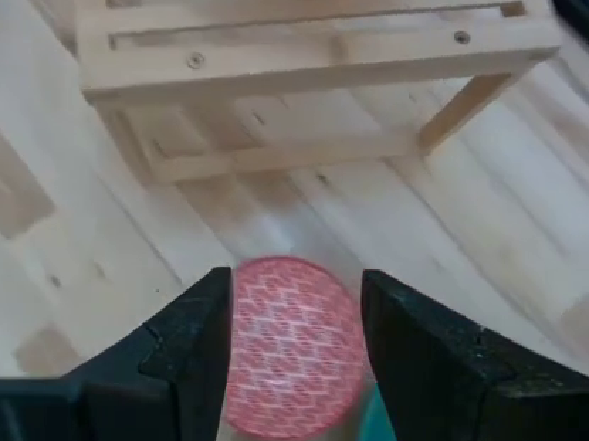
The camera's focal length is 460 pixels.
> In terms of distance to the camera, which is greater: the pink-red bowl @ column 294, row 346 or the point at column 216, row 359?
The pink-red bowl @ column 294, row 346.
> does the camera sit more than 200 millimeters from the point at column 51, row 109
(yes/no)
Yes.
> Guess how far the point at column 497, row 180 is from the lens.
~42.5 centimeters.
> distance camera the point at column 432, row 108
~43.2 centimeters.
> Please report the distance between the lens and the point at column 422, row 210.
~40.8 centimeters.
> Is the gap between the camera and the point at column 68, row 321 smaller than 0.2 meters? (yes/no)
No.
